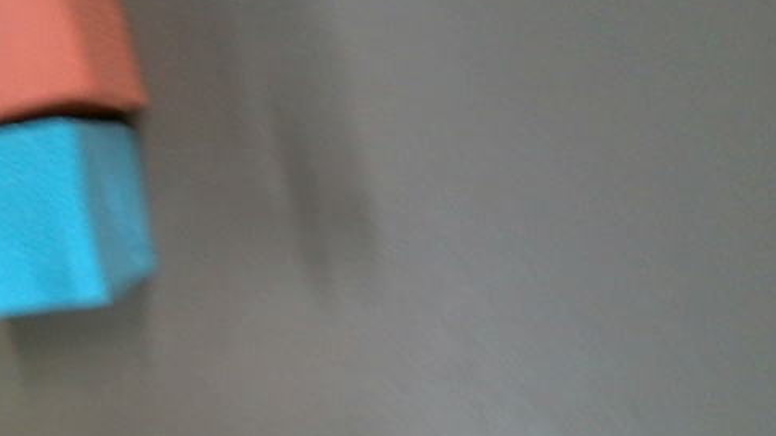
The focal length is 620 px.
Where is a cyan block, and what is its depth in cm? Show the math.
Position in the image: (31, 215)
Endpoints: (15, 124), (44, 311)
Span in pixels = √((44 − 15)² + (311 − 124)²) = 189 px
True span ≈ 6.1 cm
Distance from the camera = focal length × true span / span in pixels = 620 × 6.1 / 189 = 20.0 cm
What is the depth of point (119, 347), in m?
0.269
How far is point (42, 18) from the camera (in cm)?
18.9
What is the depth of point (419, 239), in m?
0.255
